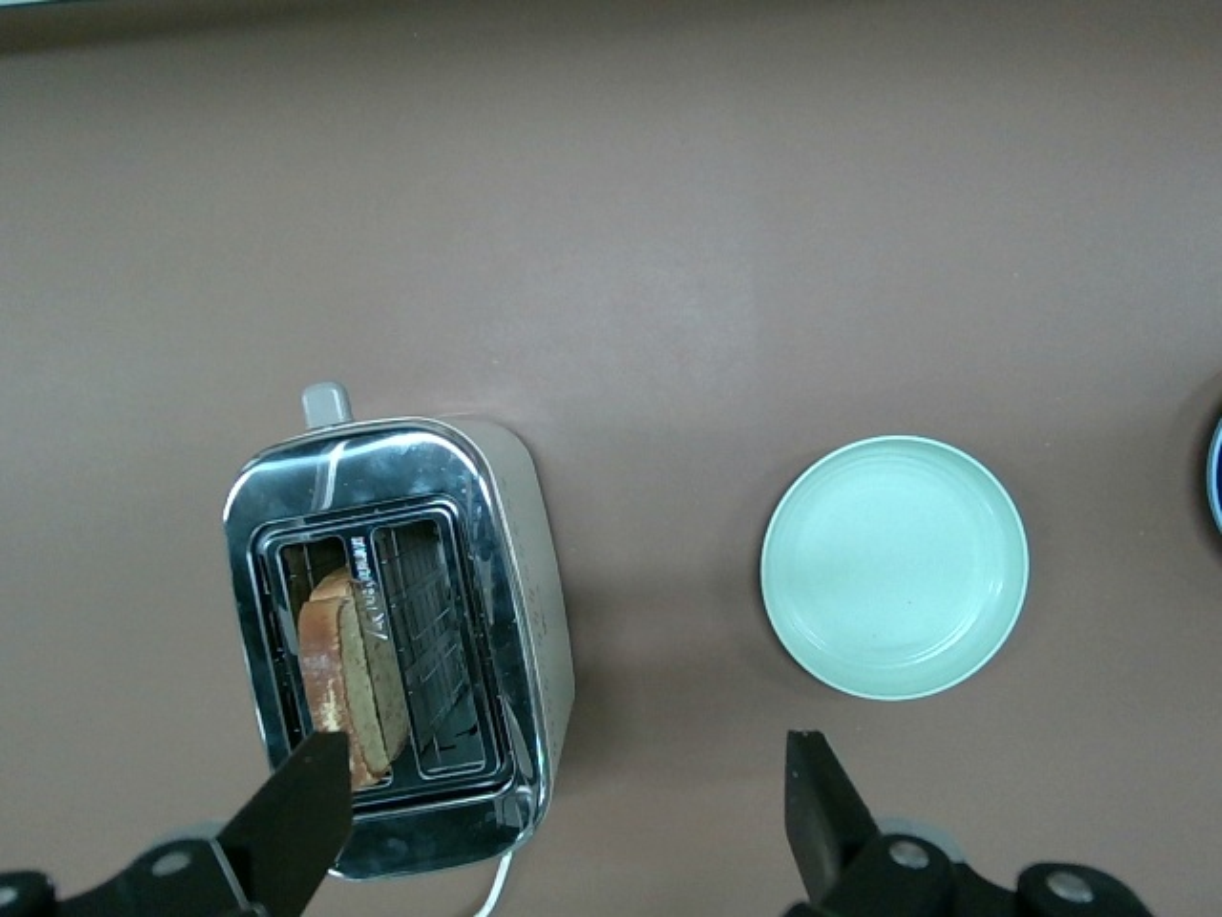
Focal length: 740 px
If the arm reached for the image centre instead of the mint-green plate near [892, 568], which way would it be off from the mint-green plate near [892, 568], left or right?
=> left
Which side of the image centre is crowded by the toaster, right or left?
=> left
